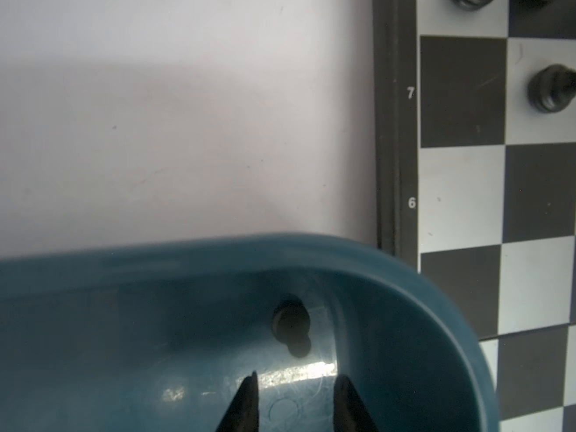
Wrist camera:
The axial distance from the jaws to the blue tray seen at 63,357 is 0.015 m.
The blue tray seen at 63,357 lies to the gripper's left.
